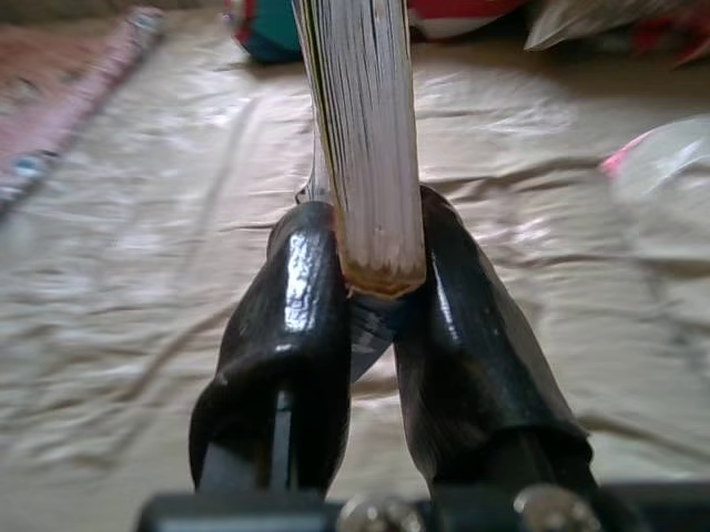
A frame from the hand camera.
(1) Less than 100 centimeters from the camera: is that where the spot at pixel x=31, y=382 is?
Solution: yep
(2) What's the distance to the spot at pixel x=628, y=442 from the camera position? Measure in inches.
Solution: 14 inches
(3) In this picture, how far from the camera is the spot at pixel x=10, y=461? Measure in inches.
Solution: 17 inches
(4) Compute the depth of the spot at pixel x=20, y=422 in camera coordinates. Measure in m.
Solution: 0.46 meters
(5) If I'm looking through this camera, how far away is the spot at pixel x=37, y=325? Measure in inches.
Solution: 21 inches
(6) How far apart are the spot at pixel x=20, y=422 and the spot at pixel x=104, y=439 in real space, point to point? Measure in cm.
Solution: 10 centimeters
